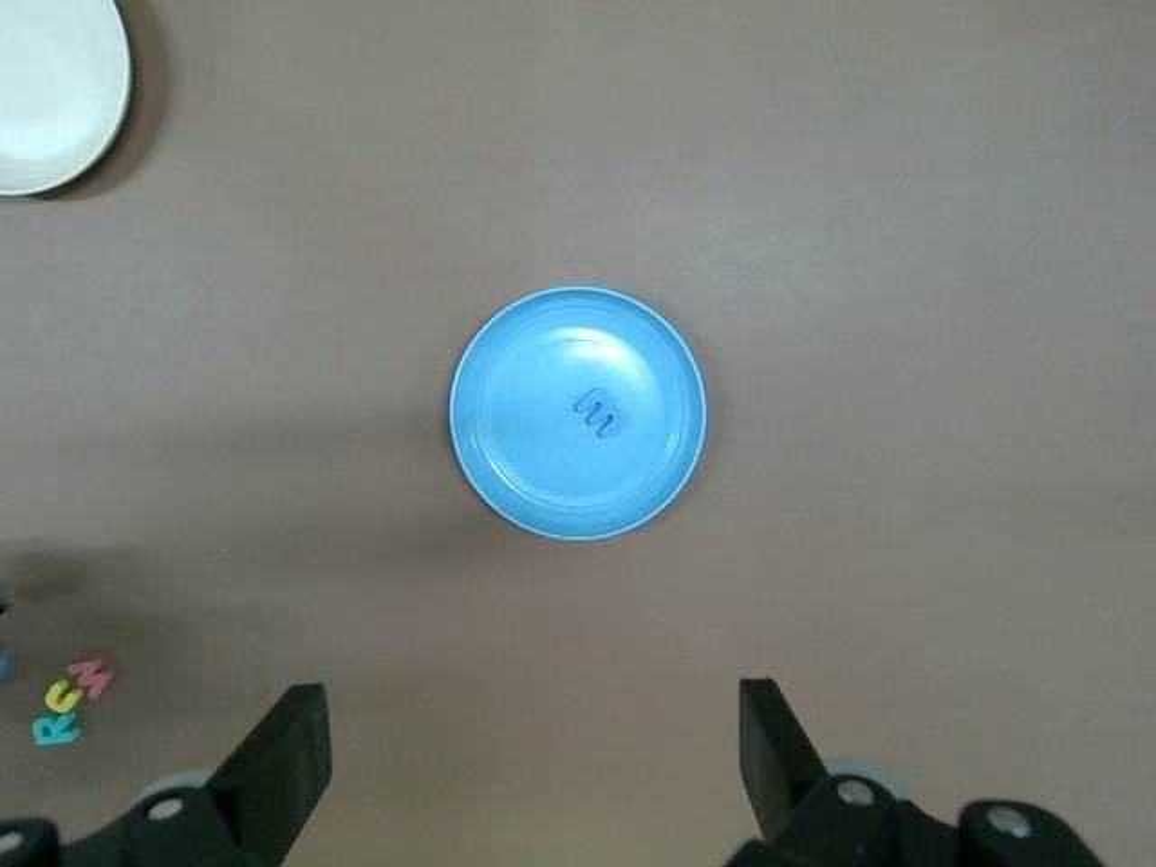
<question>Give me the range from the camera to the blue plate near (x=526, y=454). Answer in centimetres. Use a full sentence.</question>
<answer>The blue plate near (x=526, y=454) appears at a camera distance of 56.3 cm.</answer>
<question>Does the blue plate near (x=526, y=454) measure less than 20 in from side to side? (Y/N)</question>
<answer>Y</answer>
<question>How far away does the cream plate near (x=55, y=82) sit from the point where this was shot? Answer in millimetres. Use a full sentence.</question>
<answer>In camera coordinates, the cream plate near (x=55, y=82) has a depth of 532 mm.</answer>
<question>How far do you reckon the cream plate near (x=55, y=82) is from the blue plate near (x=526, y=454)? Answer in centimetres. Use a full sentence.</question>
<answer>The cream plate near (x=55, y=82) and the blue plate near (x=526, y=454) sit about 46.1 cm from each other.</answer>
